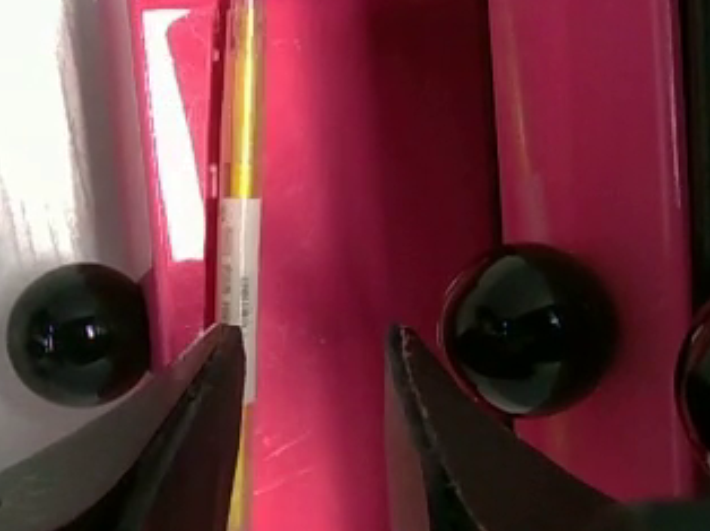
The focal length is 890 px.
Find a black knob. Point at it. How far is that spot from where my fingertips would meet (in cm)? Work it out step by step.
Where the fingertips would meet: at (311, 347), depth ≈ 14.9 cm
Black knob: at (80, 319), depth ≈ 17.5 cm
Forward = object depth - fingertip depth = 17.5 - 14.9 = 2.6 cm
Right of the fingertips ≈ -4.7 cm
Down from the fingertips ≈ -0.2 cm
Straight-line distance = √(forward² + right² + down²) = √(2.6² + (-4.7)² + (-0.2)²) = 5.4 cm
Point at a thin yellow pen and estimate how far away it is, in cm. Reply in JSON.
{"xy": [240, 199], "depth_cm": 21.1}
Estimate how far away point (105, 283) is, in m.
0.180
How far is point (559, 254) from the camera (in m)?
0.154
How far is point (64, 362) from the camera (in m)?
0.175
